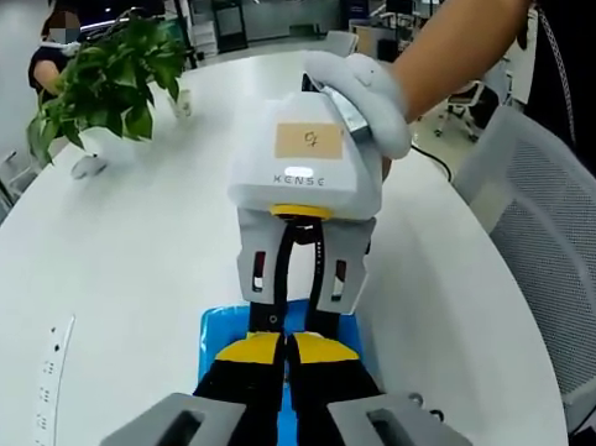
Which is more close to camera, the potted plant near (104, 92) or the tan sticker near (313, 140)? Answer: The tan sticker.
What is the true length of the tan sticker near (313, 140), not its size in pixels? Answer: 25 millimetres.
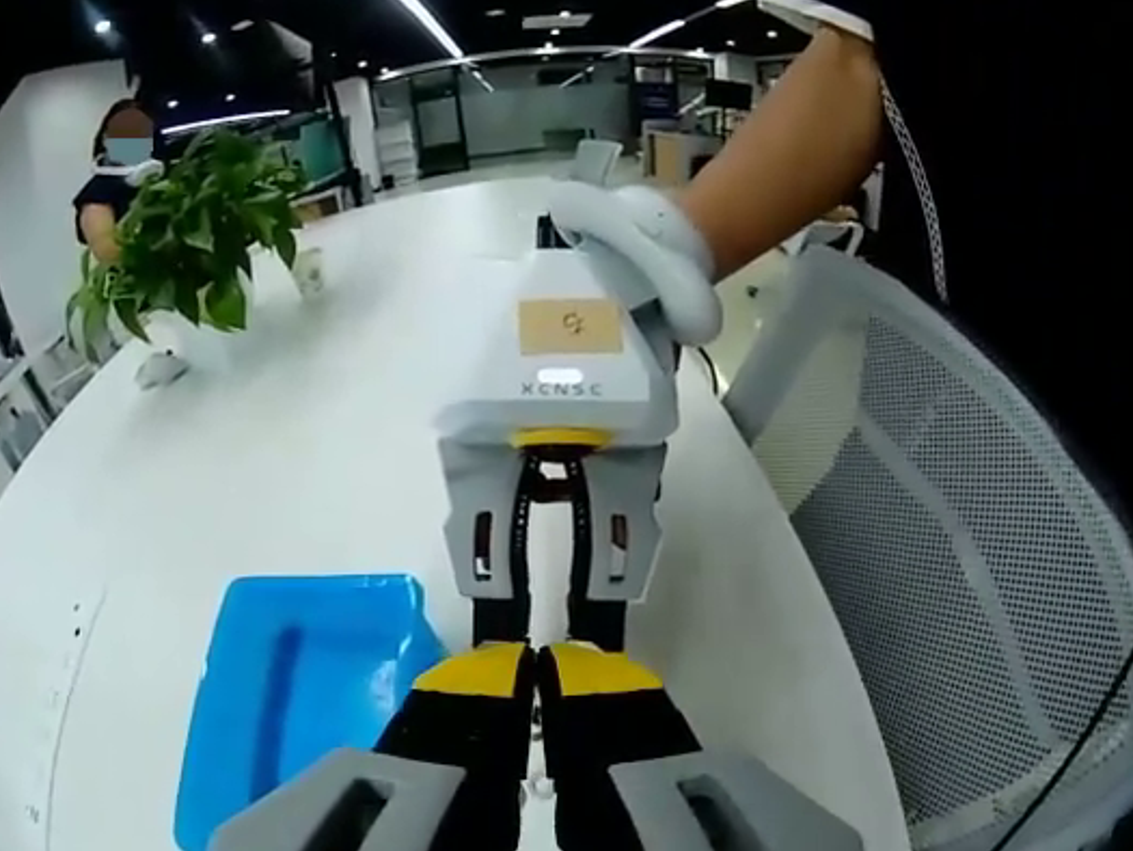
Which is more close to camera, the tan sticker near (555, 327) or the blue container near (316, 657)? Answer: The tan sticker.
